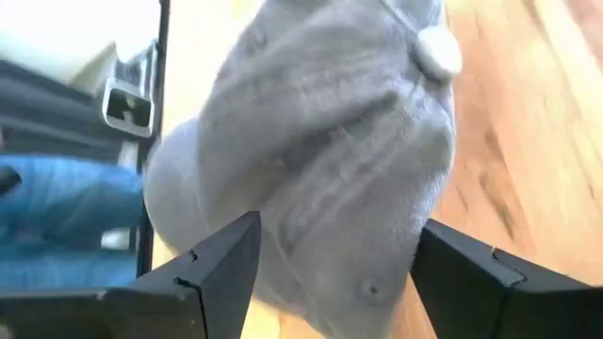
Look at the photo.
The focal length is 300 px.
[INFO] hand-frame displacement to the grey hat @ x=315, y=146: 8mm left, 28mm up and 0mm back.
